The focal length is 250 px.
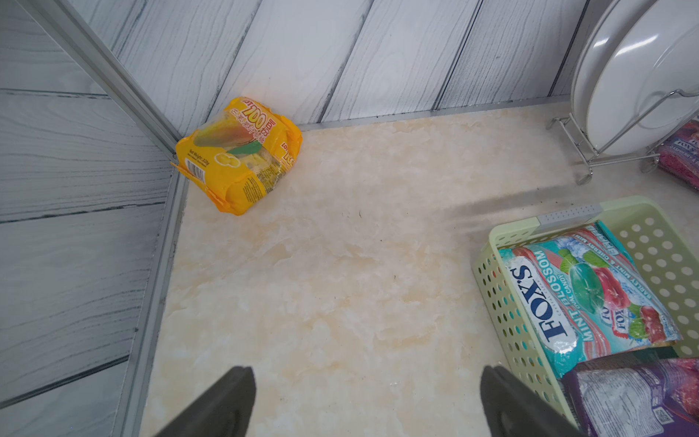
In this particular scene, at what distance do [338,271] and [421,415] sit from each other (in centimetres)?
18.5

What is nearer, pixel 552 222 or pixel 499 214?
pixel 552 222

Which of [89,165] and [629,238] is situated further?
[89,165]

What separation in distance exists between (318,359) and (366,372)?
0.196 feet

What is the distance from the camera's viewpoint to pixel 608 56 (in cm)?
30.8

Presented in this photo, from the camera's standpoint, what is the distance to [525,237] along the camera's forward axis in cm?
29.2

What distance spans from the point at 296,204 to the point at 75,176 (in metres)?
0.274

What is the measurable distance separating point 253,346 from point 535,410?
31.8 cm

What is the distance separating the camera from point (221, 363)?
304mm

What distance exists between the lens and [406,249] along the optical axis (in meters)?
0.356

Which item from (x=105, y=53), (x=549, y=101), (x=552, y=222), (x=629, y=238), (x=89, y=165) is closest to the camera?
(x=552, y=222)

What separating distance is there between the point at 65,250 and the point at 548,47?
29.21 inches

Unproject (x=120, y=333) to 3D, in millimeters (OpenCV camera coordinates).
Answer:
(-317, 150, 349)

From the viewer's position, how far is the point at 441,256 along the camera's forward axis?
0.349 meters

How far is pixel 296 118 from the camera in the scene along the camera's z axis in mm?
491

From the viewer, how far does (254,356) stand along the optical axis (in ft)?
1.000

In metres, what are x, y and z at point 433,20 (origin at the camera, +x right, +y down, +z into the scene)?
(0.124, -0.271, 0.375)

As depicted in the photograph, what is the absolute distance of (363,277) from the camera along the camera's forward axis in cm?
34.2

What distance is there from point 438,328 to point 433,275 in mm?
64

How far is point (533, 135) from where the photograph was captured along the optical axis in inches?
17.31

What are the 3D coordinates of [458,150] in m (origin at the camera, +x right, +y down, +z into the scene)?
(0.192, -0.110, 0.433)

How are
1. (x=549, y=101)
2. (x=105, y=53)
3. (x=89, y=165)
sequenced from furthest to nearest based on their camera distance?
1. (x=549, y=101)
2. (x=105, y=53)
3. (x=89, y=165)

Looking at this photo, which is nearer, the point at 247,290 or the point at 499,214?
the point at 247,290
